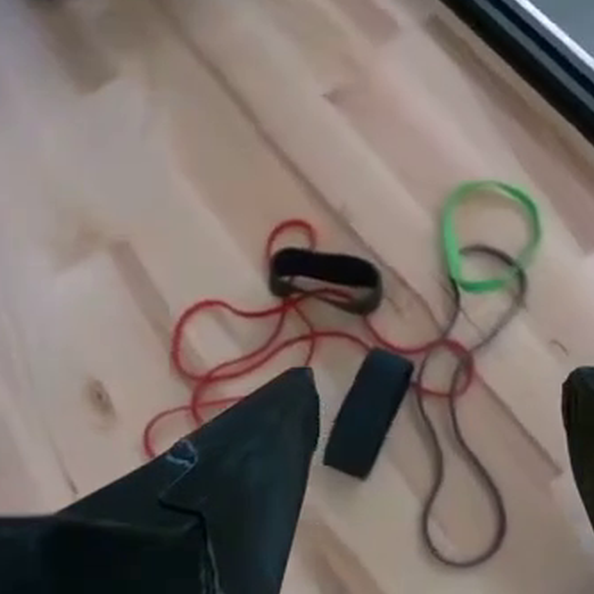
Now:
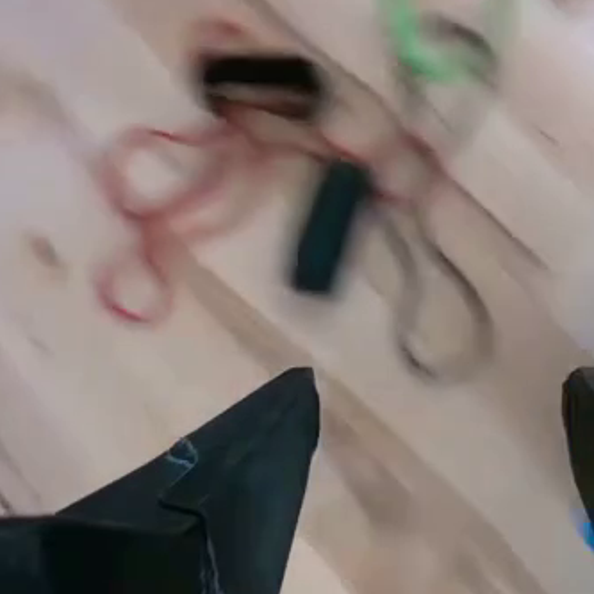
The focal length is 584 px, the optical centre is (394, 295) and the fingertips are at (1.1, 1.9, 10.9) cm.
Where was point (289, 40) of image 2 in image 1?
[358, 248]
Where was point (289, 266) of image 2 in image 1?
[325, 440]
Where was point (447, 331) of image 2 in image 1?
[469, 525]
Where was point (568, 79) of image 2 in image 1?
[582, 301]
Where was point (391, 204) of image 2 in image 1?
[424, 395]
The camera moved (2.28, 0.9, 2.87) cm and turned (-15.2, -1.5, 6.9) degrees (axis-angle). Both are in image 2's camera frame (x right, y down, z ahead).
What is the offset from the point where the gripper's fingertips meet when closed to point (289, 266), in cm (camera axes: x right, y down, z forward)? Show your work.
Same point in image 1: (325, 440)
Lens distortion: small
Without the rotation = (325, 440) rotated by (15.2, 1.5, -6.9) degrees = (351, 288)
Disparity in x = 351 − 289 = 62 px
Pixels from centre = 351 − 394 = -43 px
Depth = (focal length × move right − pixels from centre × move ahead) / disparity = (584 × 2.28 − (-43) × 2.87) / 62 = (1331.52 − (-123.41)) / 62 = 1454.93 / 62 = 23.5 cm
Right of the camera = (x − centre x) × depth / focal length = (289 − 394) × 23.5 / 584 = -4.2 cm
Down from the camera = (y − centre y) × depth / focal length = (266 − 295) × 23.5 / 584 = -1.2 cm
From the fingertips = (right, down, depth) − fingertips = (-4.2, -1.2, 23.5) − (1.1, 1.9, 10.9) = (-5.3, -3.1, 12.6) cm
Is that point where the fingertips would close? no
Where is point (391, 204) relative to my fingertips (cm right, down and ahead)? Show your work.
Same point in image 1: (424, 395)
Lens distortion: small
Without the rotation = (424, 395) rotated by (15.2, 1.5, -6.9) degrees = (441, 234)
Disparity in x = 441 − 391 = 50 px
Pixels from centre = 441 − 394 = 47 px
Depth = (focal length × move right − pixels from centre × move ahead) / disparity = (584 × 2.28 − 47 × 2.87) / 50 = (1331.52 − 134.89) / 50 = 1196.63 / 50 = 23.9 cm
Right of the camera = (x − centre x) × depth / focal length = (391 − 394) × 23.9 / 584 = -0.1 cm
Down from the camera = (y − centre y) × depth / focal length = (204 − 295) × 23.9 / 584 = -3.7 cm
From the fingertips = (right, down, depth) − fingertips = (-0.1, -3.7, 23.9) − (1.1, 1.9, 10.9) = (-1.2, -5.6, 13.0) cm
Is that point where the fingertips would close? no
